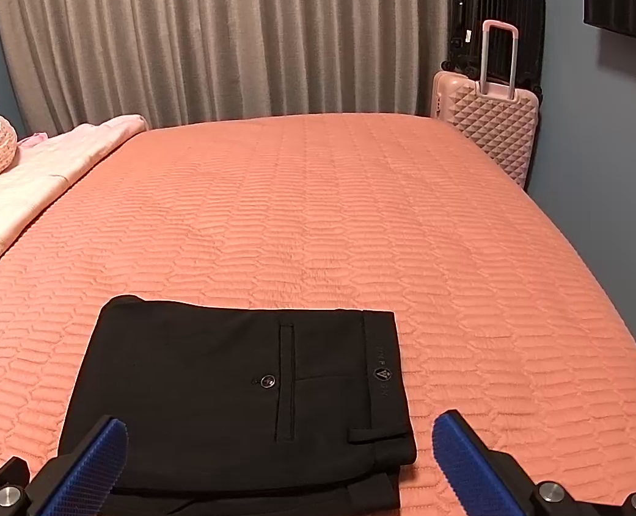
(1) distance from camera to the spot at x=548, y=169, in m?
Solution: 1.345
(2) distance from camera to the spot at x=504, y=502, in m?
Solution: 0.065
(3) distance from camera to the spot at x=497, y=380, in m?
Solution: 0.338
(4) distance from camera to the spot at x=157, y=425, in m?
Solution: 0.268
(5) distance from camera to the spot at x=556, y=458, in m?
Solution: 0.261
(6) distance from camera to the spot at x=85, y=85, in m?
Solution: 1.721
